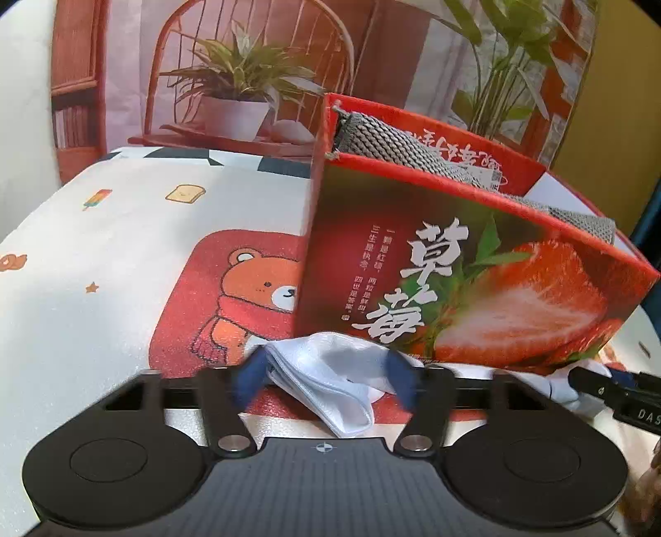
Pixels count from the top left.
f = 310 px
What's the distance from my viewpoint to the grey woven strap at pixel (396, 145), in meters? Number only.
0.154
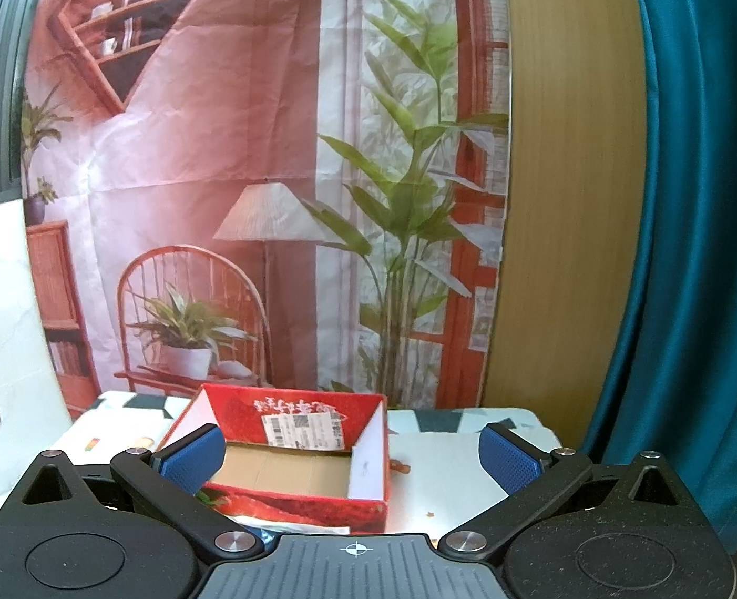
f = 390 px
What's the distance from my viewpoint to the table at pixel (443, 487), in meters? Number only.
0.577
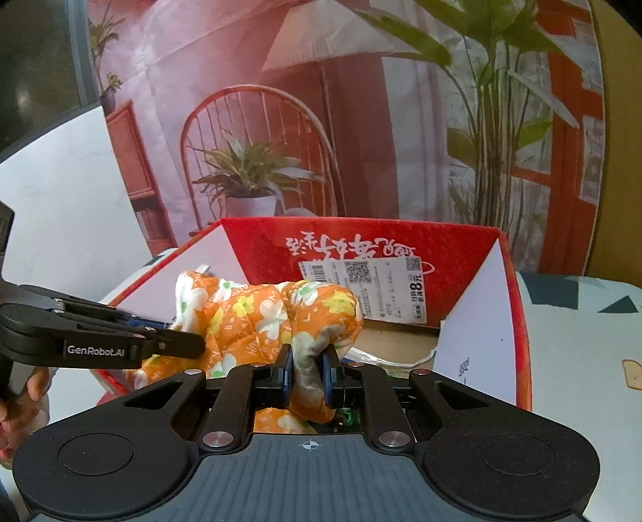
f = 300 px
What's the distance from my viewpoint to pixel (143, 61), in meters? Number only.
0.536
